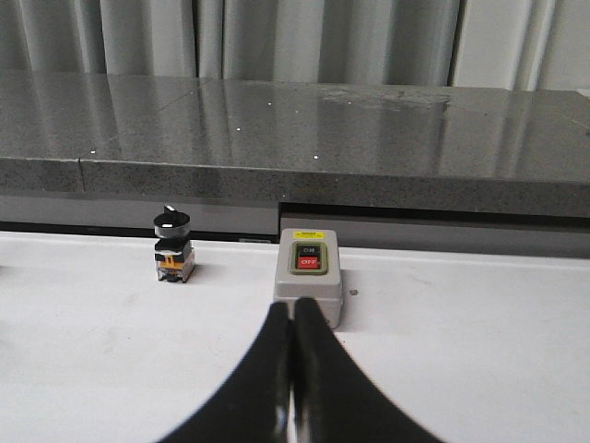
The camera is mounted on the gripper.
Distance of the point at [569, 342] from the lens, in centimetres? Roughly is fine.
About 39cm
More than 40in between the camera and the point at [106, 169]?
No
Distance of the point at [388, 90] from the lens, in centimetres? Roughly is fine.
About 97cm
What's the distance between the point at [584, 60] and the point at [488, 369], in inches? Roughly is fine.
About 36in
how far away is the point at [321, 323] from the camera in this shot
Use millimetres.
About 98mm
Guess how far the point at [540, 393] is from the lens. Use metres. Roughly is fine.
About 0.34m
